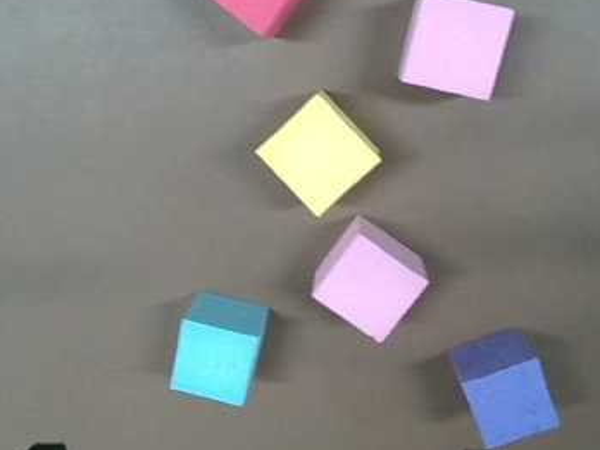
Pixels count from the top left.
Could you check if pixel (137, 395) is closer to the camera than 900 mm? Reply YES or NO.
YES

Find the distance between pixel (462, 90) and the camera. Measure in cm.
~44.3 cm

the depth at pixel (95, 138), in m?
~0.534 m

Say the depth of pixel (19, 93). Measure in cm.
~52.9 cm

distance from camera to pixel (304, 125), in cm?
~46.0 cm

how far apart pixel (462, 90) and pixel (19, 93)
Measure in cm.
~34.1 cm

